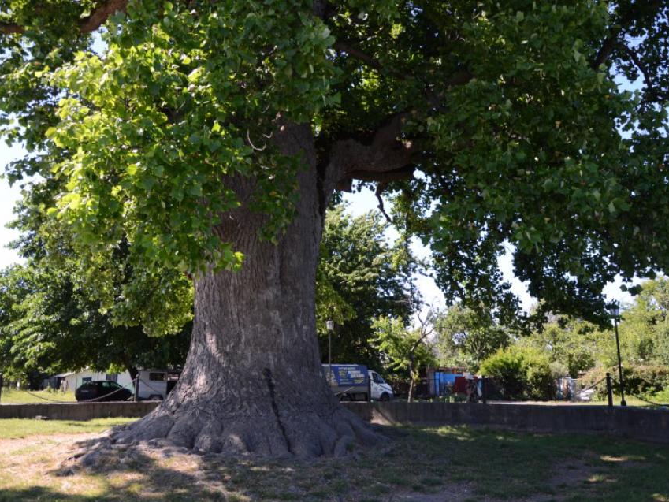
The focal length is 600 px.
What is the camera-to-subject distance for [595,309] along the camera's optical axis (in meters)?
14.6

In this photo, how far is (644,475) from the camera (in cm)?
830

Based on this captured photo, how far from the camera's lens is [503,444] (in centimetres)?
1116

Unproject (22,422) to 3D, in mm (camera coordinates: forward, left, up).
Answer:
(13970, 7319, -4028)

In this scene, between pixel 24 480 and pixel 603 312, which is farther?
pixel 603 312

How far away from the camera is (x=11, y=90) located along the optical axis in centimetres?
779

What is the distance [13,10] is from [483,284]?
481 inches

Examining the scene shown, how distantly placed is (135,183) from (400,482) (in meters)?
4.77

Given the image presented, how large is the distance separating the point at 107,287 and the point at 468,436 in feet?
38.5

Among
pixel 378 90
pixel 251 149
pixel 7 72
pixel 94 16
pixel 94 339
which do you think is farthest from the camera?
pixel 94 339

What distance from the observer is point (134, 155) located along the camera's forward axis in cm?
643

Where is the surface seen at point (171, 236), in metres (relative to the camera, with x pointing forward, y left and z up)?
(6.73, 1.84, 0.17)

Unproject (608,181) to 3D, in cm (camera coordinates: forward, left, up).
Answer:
(717, -327, 83)

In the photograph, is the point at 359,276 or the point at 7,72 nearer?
the point at 7,72

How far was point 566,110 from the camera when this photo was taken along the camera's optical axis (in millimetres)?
8371

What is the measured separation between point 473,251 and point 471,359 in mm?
36241

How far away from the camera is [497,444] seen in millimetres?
11009

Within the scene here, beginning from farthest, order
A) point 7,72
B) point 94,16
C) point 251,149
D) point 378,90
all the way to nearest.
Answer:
point 378,90
point 94,16
point 7,72
point 251,149

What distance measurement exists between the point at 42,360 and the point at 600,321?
26236 millimetres

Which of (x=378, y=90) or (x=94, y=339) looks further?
(x=94, y=339)

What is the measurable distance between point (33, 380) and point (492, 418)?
42.1 m

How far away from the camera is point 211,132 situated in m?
7.01

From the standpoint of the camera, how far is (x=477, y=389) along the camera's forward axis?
24.8 metres
